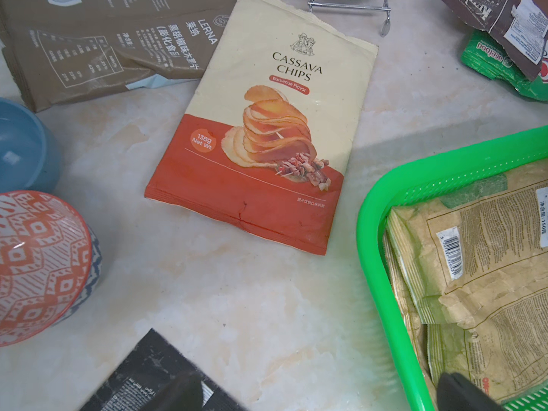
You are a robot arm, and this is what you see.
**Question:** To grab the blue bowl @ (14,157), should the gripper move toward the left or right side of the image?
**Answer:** Left.

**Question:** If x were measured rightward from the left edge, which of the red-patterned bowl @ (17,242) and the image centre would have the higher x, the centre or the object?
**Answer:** The centre.

